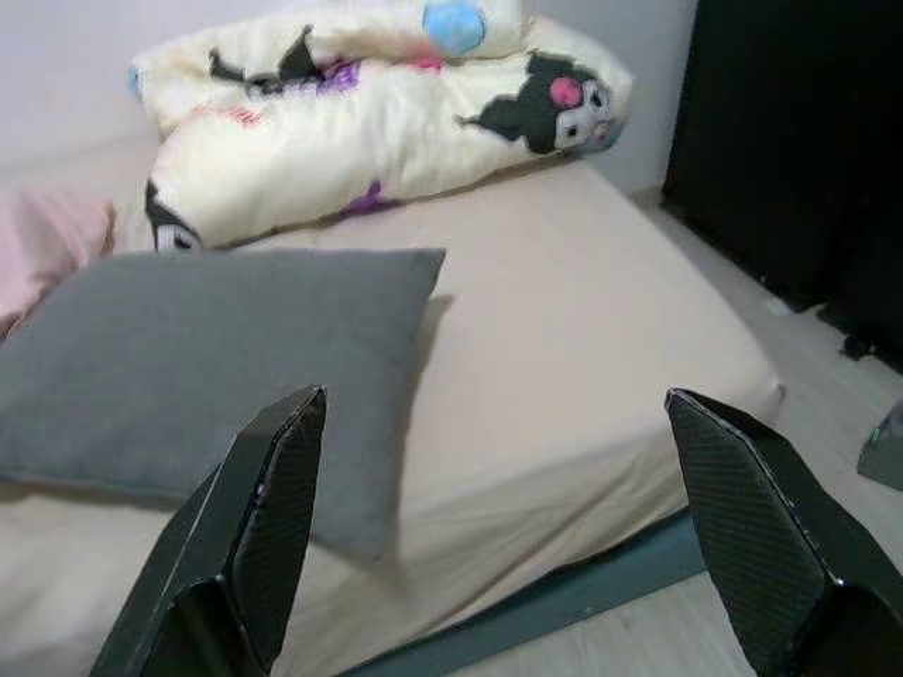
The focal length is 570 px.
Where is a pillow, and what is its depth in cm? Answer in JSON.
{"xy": [213, 367], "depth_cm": 44.0}
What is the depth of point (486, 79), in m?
0.797
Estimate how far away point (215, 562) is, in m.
0.067
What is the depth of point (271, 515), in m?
0.079
